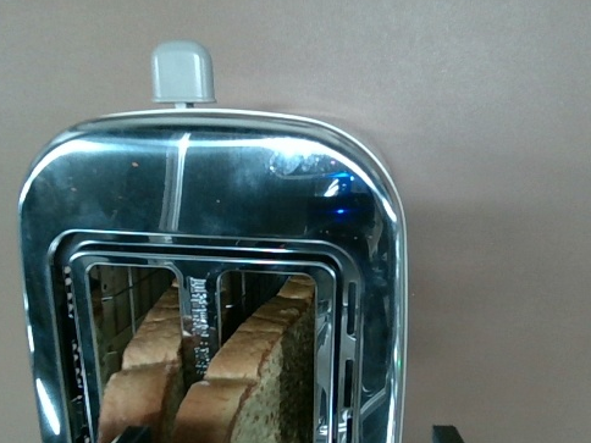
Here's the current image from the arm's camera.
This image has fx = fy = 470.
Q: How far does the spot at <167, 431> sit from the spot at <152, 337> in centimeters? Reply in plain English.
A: About 3.6 centimeters, straight-line.
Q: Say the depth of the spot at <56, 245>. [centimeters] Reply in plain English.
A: The spot at <56, 245> sits about 18.4 centimeters away.
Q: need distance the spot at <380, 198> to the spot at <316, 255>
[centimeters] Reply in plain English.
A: roughly 3.0 centimeters
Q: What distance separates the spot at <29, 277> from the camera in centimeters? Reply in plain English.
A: The spot at <29, 277> sits about 18.9 centimeters away.
